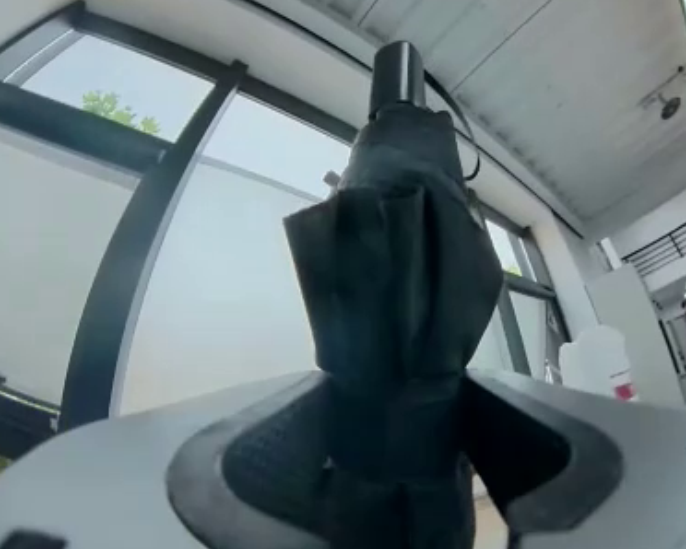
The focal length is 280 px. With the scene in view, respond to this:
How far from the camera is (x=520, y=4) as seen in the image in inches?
34.50

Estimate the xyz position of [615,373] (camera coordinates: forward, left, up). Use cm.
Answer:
(68.8, -92.2, -39.4)

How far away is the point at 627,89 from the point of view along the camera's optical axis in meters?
1.107

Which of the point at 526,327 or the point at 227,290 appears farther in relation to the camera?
the point at 526,327

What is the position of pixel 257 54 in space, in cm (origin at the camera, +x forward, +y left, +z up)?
(108.1, 45.5, 102.8)

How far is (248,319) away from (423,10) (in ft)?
5.533

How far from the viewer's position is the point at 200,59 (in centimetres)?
106.7

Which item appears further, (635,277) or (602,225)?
(602,225)

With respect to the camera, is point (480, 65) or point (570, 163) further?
point (570, 163)

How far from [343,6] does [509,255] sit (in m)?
2.165

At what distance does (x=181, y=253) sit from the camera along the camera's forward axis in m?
0.804

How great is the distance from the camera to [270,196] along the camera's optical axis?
1.047m

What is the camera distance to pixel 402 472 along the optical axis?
0.346 feet

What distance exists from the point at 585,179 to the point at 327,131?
2.573 meters

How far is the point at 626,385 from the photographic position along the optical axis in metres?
0.654

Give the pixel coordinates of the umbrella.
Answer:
(391, 258)

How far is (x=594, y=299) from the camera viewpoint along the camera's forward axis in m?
1.651

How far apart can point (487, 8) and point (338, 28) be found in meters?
0.848
